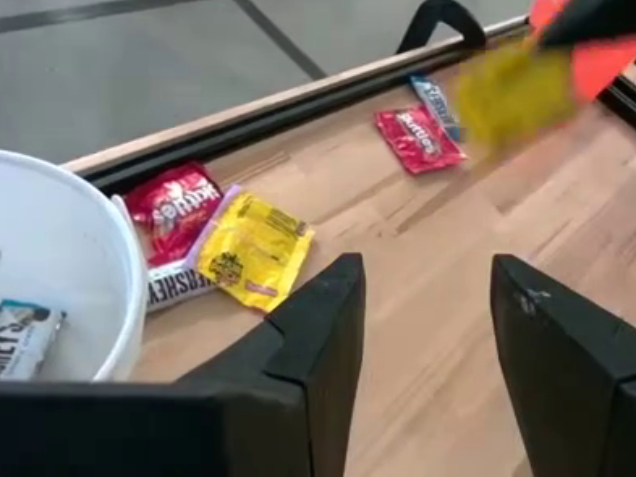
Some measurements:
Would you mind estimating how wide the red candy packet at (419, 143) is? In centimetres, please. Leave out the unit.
7.7
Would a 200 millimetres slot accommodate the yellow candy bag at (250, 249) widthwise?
yes
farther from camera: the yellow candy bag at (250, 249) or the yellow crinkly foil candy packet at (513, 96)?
yellow candy bag
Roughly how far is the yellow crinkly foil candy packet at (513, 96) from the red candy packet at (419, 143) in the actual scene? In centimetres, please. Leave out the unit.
22.5
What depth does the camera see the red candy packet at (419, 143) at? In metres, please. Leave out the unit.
0.521
